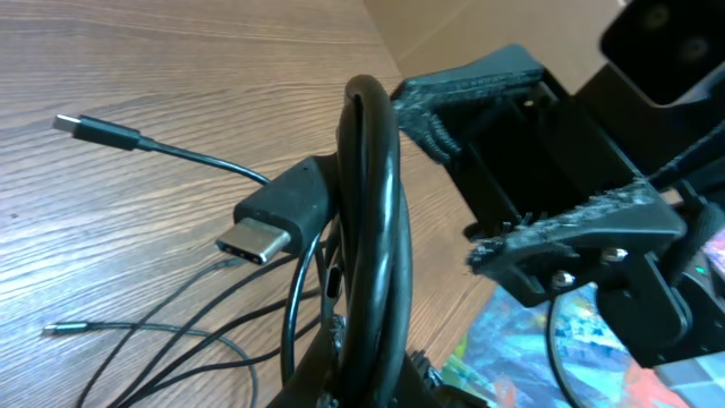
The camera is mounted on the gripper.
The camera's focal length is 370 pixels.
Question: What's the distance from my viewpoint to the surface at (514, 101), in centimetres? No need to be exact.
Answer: Close to 18 cm.

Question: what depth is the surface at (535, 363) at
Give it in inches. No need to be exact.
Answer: The camera is 37 in from the surface at (535, 363).

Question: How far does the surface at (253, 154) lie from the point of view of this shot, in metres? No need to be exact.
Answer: About 0.52 m.

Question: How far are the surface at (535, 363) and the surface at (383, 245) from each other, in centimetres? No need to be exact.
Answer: Best guess: 104 cm.

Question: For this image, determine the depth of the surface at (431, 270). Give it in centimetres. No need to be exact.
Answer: 70 cm or so.

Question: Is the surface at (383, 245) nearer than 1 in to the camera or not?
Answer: No.

